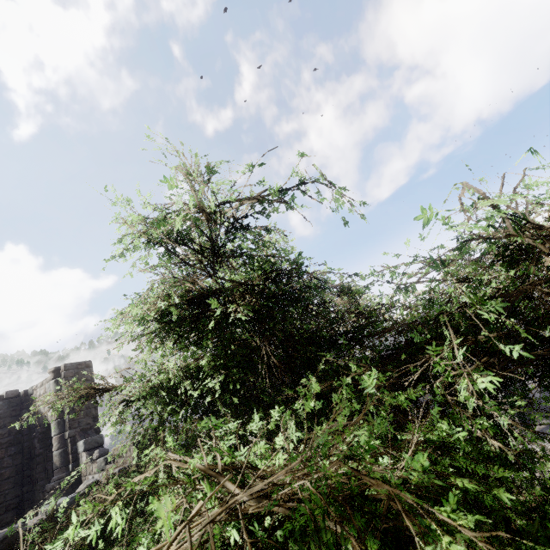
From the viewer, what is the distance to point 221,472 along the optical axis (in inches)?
70.9

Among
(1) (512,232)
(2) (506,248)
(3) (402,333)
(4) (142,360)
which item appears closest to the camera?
(1) (512,232)

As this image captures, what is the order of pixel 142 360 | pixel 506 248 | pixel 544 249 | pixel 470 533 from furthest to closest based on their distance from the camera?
pixel 142 360 > pixel 506 248 > pixel 544 249 > pixel 470 533

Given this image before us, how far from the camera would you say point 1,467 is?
44.8 feet

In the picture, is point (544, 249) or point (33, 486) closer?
point (544, 249)

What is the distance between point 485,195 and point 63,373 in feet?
55.7

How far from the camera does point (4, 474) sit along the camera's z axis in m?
13.6

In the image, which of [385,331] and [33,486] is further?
[33,486]

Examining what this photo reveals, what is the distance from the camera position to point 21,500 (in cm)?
1370

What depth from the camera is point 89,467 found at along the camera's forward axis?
11617 millimetres

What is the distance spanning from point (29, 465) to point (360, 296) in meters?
18.7

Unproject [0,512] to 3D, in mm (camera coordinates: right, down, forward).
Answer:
(-12987, 11240, 13008)

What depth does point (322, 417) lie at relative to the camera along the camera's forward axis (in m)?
4.41

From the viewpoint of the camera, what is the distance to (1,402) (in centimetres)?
1462

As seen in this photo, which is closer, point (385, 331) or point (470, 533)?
point (470, 533)

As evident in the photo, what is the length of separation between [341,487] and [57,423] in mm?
16338

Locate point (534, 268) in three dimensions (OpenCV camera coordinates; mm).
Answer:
(1962, -49, 2082)

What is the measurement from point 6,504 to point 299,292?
757 inches

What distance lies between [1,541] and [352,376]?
10.3 m

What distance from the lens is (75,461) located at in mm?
12094

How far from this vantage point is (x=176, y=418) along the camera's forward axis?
434cm

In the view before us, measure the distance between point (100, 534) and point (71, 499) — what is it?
409 cm

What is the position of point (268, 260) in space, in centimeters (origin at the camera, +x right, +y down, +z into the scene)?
(-8, -17, 335)
